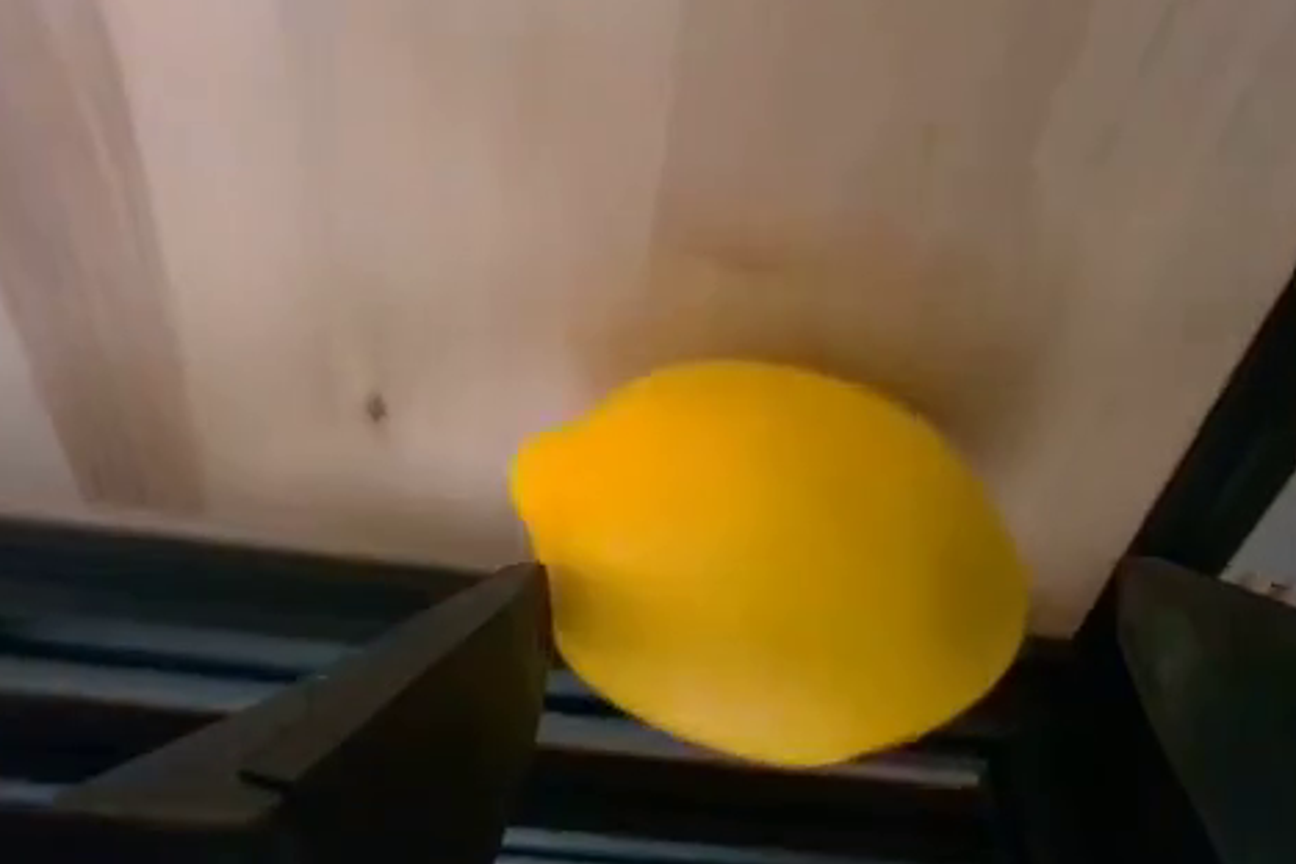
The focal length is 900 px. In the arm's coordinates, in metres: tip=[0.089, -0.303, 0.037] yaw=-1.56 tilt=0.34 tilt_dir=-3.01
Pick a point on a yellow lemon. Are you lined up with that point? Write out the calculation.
Yellow lemon: pixel (774, 541)
Going straight down, the gripper lands at: (828, 606)
Error right in the image ≈ -0.007 m
Error up in the image ≈ 0.005 m
Image right, in the arm's axes = (cos(yaw), sin(yaw)) = (cos(-1.56), sin(-1.56)) = (0.011, -1.000)
Image up, in the arm's axes = (-sin(yaw), cos(yaw)) = (1.000, 0.011)
Move = error right × image right + error up × image up = -0.007 × (0.011, -1.000) + 0.005 × (1.000, 0.011) = (0.005, 0.007) m
Target = tip + move = (0.089, -0.303) + (0.005, 0.007) = (0.094, -0.296) m
Distance to move = √(0.005² + 0.007²) = 0.009 m
Lined up (within 0.02 m)? 0.009 < 0.02, so yes
